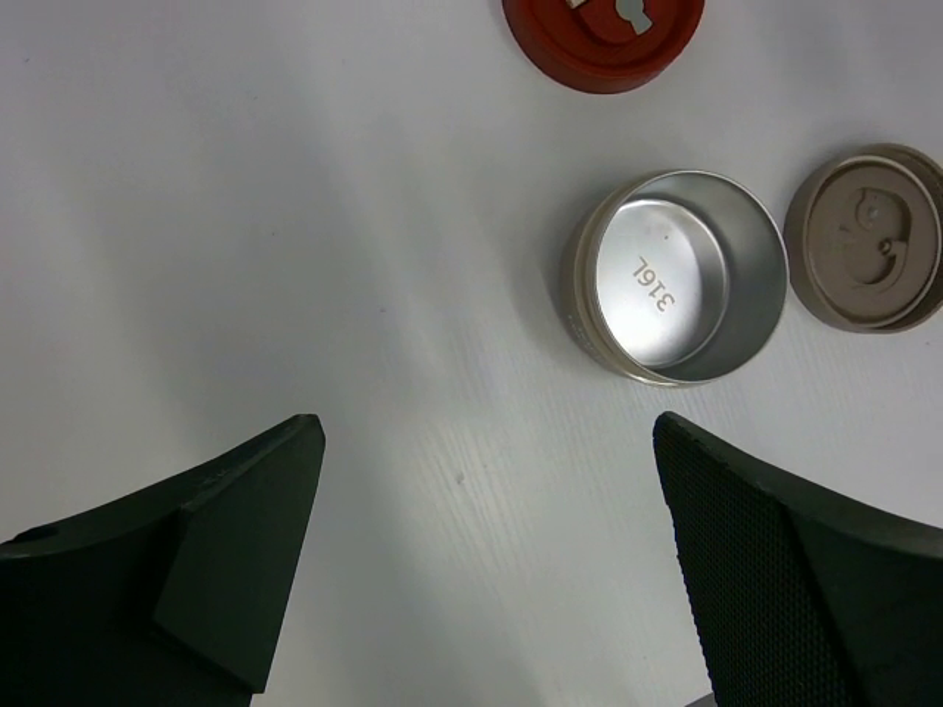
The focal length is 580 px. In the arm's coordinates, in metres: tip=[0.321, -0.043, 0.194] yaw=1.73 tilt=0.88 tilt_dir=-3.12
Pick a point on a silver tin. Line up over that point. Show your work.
Silver tin: pixel (675, 271)
Spot straight below the gripper: (436, 388)
Error right in the image ≈ 0.141 m
Error up in the image ≈ 0.067 m
Image right, in the arm's axes = (cos(yaw), sin(yaw)) = (cos(1.73), sin(1.73)) = (-0.159, 0.987)
Image up, in the arm's axes = (-sin(yaw), cos(yaw)) = (-0.987, -0.159)
Move = error right × image right + error up × image up = 0.141 × (-0.159, 0.987) + 0.067 × (-0.987, -0.159) = (-0.089, 0.129) m
Target = tip + move = (0.321, -0.043) + (-0.089, 0.129) = (0.232, 0.086) m
Length of the move = √((-0.089)² + 0.129²) = 0.157 m
Lined up before the move (within 0.02 m)? 0.157 ≥ 0.02, so no
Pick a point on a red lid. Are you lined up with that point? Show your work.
Red lid: pixel (594, 44)
Spot straight below the gripper: (436, 388)
Error right in the image ≈ 0.088 m
Error up in the image ≈ 0.191 m
Image right, in the arm's axes = (cos(yaw), sin(yaw)) = (cos(1.73), sin(1.73)) = (-0.159, 0.987)
Image up, in the arm's axes = (-sin(yaw), cos(yaw)) = (-0.987, -0.159)
Move = error right × image right + error up × image up = 0.088 × (-0.159, 0.987) + 0.191 × (-0.987, -0.159) = (-0.203, 0.056) m
Target = tip + move = (0.321, -0.043) + (-0.203, 0.056) = (0.118, 0.013) m
Length of the move = √((-0.203)² + 0.056²) = 0.211 m
Lined up (within 0.02 m)? 0.211 ≥ 0.02, so no
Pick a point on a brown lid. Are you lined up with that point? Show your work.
Brown lid: pixel (862, 221)
Spot straight below the gripper: (436, 388)
Error right in the image ≈ 0.270 m
Error up in the image ≈ 0.102 m
Image right, in the arm's axes = (cos(yaw), sin(yaw)) = (cos(1.73), sin(1.73)) = (-0.159, 0.987)
Image up, in the arm's axes = (-sin(yaw), cos(yaw)) = (-0.987, -0.159)
Move = error right × image right + error up × image up = 0.270 × (-0.159, 0.987) + 0.102 × (-0.987, -0.159) = (-0.144, 0.250) m
Target = tip + move = (0.321, -0.043) + (-0.144, 0.250) = (0.177, 0.207) m
Length of the move = √((-0.144)² + 0.250²) = 0.289 m
Lined up (within 0.02 m)? 0.289 ≥ 0.02, so no
